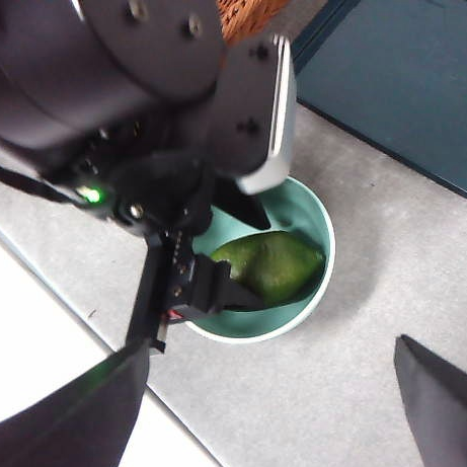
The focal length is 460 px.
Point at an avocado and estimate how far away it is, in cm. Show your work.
Location: (267, 265)
Opposite edges: (247, 236), (302, 288)
Size in pixels = √((302 - 247)² + (288 - 236)²) = 76 px
Physical size ≈ 5.2 cm
Distance = focal length · physical size / size in pixels = 460 · 5.2 / 76 = 31.5 cm
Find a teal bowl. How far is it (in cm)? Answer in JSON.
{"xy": [322, 229], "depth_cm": 30.5}
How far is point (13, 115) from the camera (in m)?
0.14
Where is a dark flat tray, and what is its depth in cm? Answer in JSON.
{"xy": [446, 100], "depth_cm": 36.0}
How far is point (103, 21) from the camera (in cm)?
12.0
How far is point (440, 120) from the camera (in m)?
0.35
